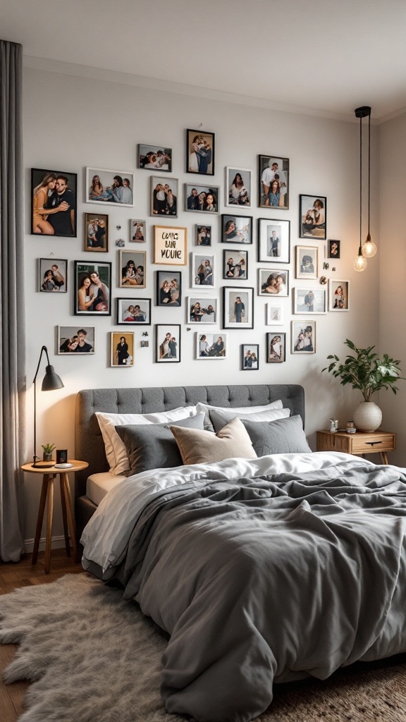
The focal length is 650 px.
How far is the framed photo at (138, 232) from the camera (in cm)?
480.5
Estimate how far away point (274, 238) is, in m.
5.344
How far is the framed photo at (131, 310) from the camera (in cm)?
480.5
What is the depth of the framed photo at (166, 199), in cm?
489.8
